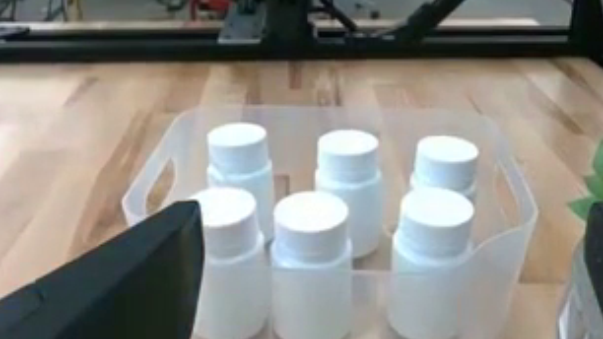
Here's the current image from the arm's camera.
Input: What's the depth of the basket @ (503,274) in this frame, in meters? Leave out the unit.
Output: 0.337
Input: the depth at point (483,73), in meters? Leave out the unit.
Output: 0.774
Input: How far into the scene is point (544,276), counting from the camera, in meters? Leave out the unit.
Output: 0.419
